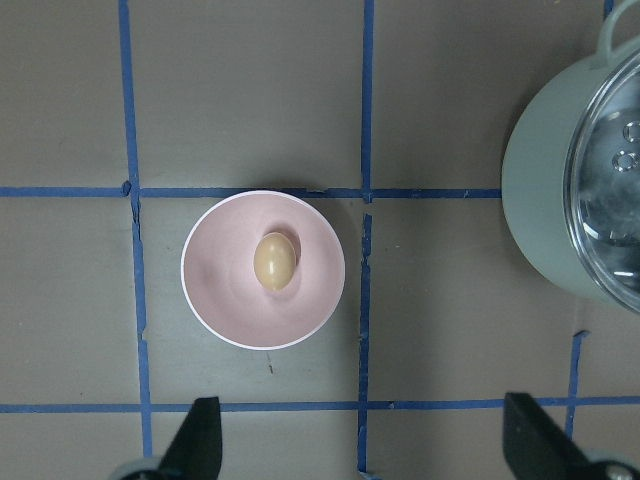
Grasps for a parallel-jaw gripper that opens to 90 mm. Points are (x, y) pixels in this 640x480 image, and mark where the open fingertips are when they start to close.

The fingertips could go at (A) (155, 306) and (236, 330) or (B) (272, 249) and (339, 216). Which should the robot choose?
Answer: B

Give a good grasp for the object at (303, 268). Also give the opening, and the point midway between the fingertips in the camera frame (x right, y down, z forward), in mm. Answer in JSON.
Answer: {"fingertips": [[186, 232], [264, 262]], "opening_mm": 82, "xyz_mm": [-97, 6, 463]}

